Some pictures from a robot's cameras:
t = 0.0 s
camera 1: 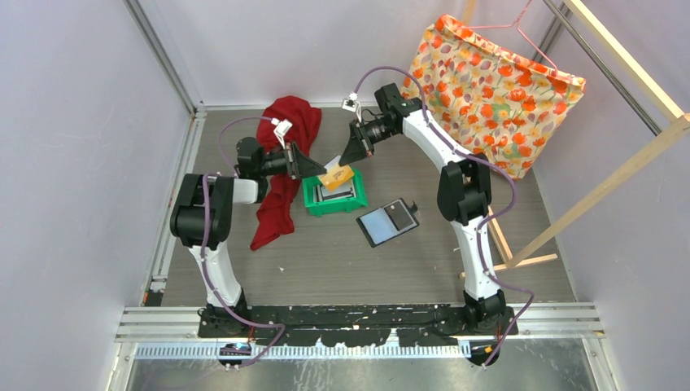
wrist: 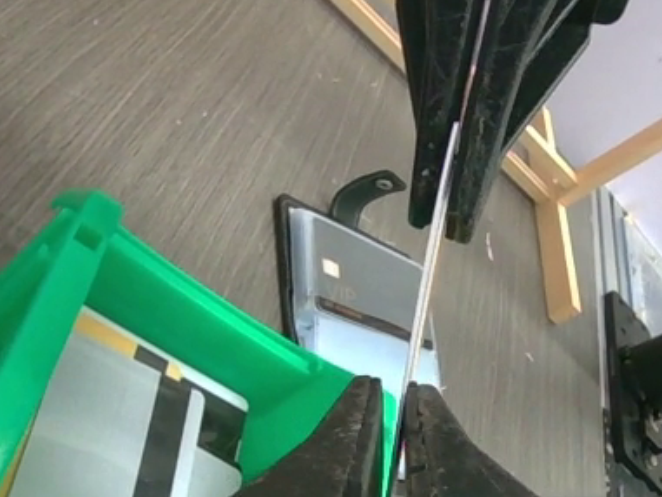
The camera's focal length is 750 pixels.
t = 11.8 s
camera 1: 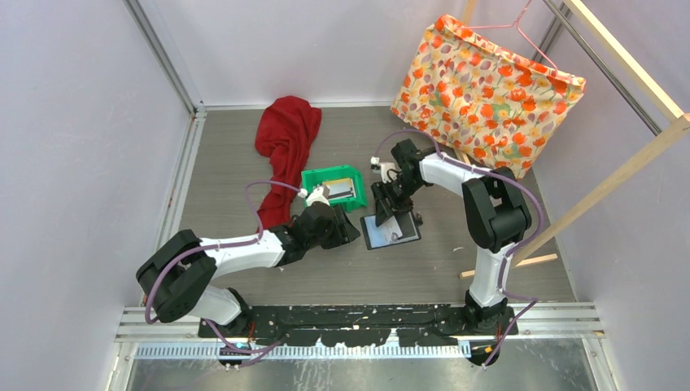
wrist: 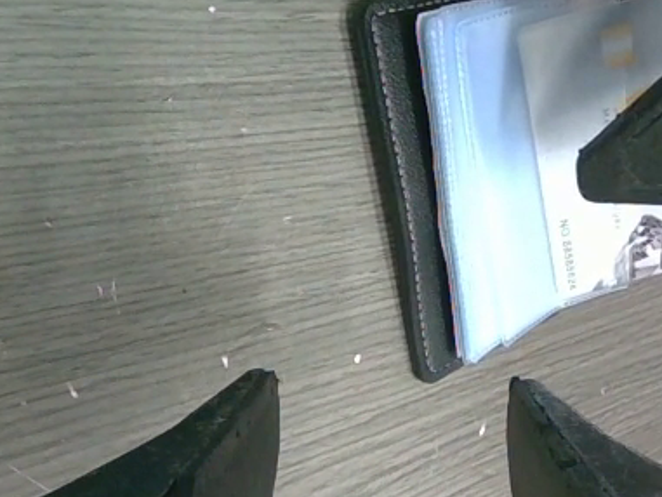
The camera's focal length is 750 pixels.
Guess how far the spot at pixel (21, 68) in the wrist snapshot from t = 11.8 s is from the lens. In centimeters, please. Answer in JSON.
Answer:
{"estimate_cm": 14.7}
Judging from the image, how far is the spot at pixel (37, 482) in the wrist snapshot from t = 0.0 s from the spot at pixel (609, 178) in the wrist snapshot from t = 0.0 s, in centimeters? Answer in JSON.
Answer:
{"estimate_cm": 54.0}
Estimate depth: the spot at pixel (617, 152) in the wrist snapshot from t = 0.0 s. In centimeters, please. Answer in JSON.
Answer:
{"estimate_cm": 62.2}
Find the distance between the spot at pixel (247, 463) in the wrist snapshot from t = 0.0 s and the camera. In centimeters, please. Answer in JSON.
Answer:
{"estimate_cm": 28.0}
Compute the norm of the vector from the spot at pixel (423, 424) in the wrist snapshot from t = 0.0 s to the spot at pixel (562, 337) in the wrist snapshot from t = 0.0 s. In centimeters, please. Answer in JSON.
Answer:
{"estimate_cm": 49.7}
